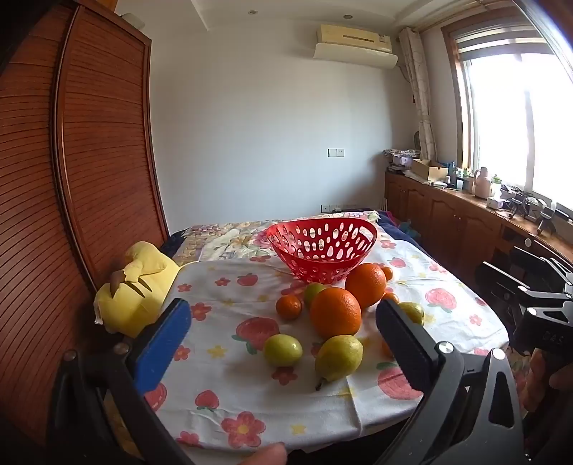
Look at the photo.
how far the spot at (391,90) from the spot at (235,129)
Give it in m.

1.749 meters

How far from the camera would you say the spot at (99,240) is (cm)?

63.8 centimeters

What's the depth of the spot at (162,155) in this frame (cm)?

193.9 centimeters

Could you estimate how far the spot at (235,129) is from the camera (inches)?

75.7 inches

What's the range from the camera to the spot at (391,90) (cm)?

181.0 centimeters

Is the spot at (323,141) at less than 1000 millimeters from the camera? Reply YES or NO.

NO

